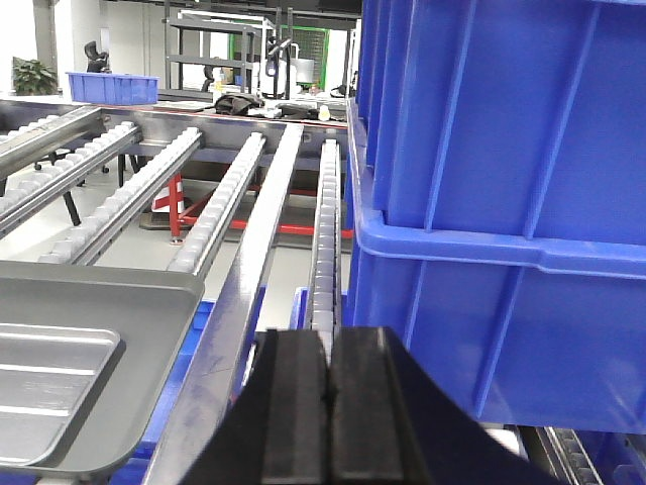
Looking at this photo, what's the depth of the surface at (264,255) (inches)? 22.9 in
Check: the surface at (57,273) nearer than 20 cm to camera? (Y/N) N
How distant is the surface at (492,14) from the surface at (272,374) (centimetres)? 24.6 cm
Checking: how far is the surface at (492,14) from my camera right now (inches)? 10.6 in
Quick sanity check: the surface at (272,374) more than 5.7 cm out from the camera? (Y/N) Y
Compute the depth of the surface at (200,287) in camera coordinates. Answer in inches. 19.7 in
